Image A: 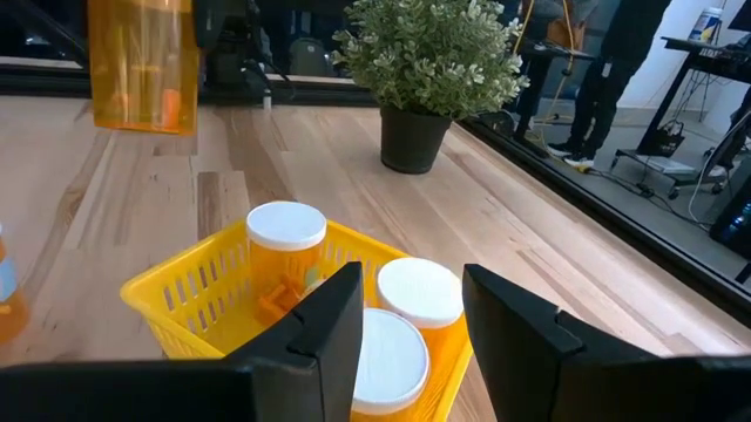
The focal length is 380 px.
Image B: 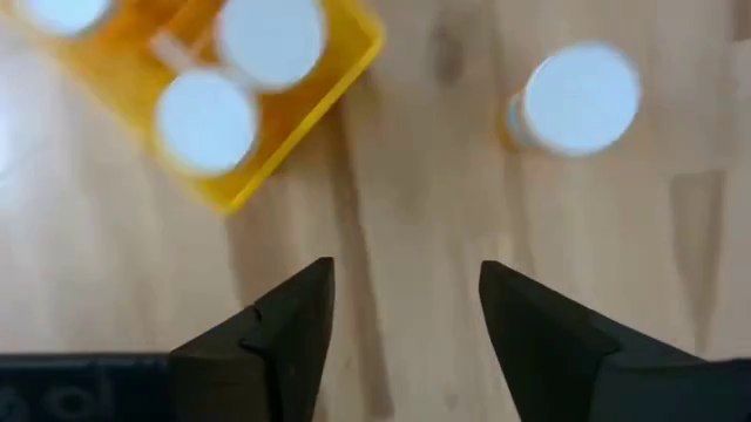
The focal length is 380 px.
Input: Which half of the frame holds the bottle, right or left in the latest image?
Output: right
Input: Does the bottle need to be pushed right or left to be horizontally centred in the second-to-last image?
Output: right
